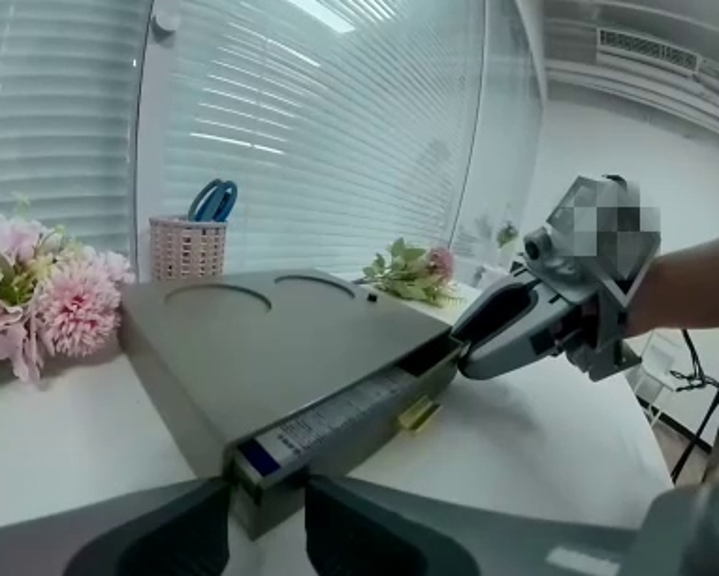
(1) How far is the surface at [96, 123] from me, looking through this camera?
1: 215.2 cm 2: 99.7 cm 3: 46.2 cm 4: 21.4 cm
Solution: 4
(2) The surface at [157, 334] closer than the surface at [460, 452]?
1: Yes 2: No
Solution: 1
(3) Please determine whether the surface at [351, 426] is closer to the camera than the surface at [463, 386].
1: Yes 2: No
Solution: 1
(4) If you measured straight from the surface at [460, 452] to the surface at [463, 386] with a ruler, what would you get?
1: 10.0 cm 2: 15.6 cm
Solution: 1
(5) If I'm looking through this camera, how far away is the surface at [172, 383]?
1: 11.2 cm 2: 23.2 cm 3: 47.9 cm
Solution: 1
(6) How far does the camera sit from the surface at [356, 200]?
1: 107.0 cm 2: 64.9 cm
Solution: 2
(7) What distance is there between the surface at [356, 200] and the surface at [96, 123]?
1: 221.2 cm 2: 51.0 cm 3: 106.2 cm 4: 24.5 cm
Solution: 2
